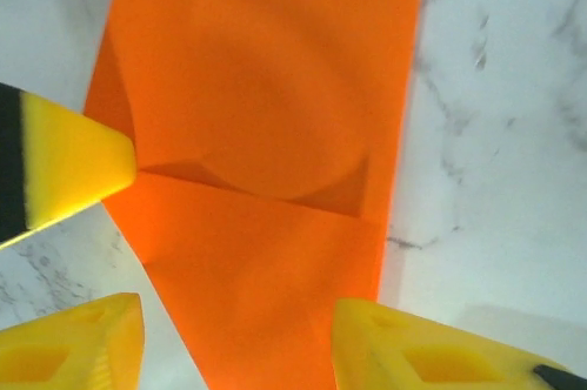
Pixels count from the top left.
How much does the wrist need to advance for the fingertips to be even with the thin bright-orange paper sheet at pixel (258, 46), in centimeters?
Close to 7.4 cm.
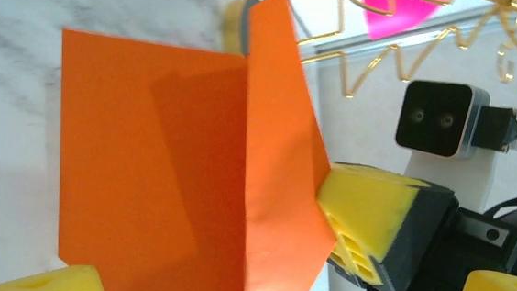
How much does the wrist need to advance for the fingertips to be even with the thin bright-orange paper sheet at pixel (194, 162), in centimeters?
Close to 5.9 cm.
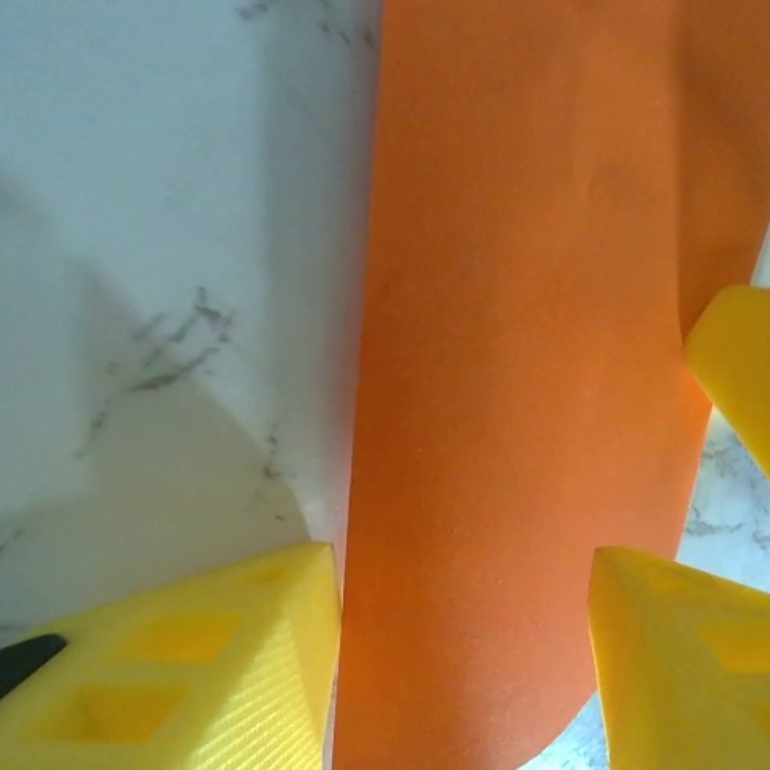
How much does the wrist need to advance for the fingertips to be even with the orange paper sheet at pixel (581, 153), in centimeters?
Close to 3.1 cm.
